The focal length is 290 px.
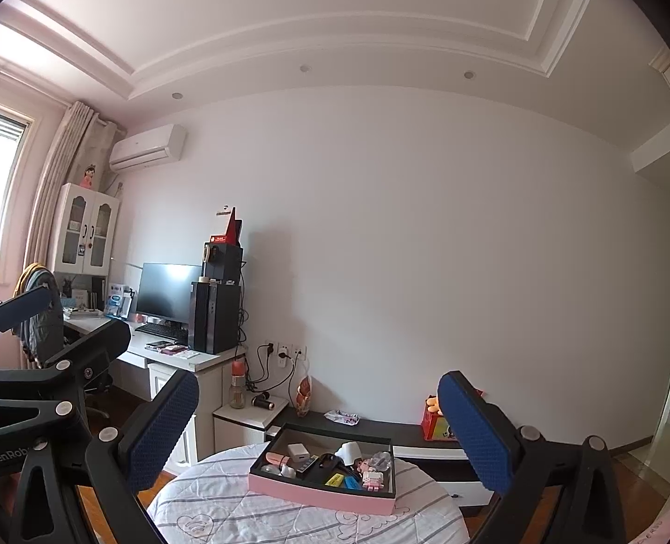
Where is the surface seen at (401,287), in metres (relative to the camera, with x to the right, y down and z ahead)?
(0.373, 0.085, 1.568)

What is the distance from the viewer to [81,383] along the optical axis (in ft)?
0.249

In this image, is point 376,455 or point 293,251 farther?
point 293,251

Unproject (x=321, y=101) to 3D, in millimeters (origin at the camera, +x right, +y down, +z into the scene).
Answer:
(-80, -1226, 1789)

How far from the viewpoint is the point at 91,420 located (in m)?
1.264

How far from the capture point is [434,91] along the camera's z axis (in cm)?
167.7

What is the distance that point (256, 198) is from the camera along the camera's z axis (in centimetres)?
176.5

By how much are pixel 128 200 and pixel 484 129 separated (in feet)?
9.391

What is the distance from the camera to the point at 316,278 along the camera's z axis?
164.4 centimetres

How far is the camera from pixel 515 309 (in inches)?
57.08

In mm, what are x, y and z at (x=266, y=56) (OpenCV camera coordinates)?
(-417, -1442, 1469)

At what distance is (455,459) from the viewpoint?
41.58 inches

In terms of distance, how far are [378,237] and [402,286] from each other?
0.310m

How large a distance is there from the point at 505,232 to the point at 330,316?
117.6cm

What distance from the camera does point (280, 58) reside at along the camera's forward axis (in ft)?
4.895

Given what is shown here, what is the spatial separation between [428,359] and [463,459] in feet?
1.970

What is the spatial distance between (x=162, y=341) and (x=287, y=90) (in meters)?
1.938

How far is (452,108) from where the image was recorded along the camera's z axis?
1645 mm

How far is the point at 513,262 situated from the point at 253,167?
176.3cm

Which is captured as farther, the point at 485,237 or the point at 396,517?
the point at 485,237

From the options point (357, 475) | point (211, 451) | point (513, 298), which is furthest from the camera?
point (513, 298)

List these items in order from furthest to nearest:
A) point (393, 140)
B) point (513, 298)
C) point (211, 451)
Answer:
point (393, 140) → point (513, 298) → point (211, 451)
